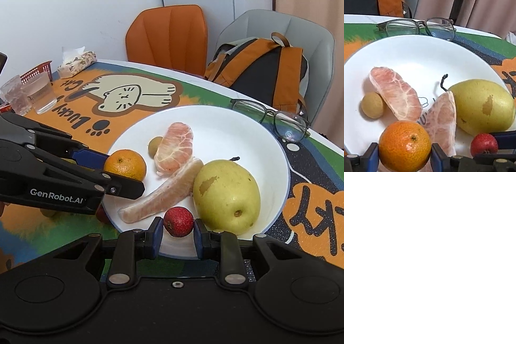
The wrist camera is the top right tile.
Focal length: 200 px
The width across the small round longan at (372,105) works out to 0.03 metres.
The mandarin at (405,147) is at a depth of 0.14 metres.
When the white plate at (467,55) and the small round longan at (372,105) are compared by distance to the camera, the closer is the small round longan.
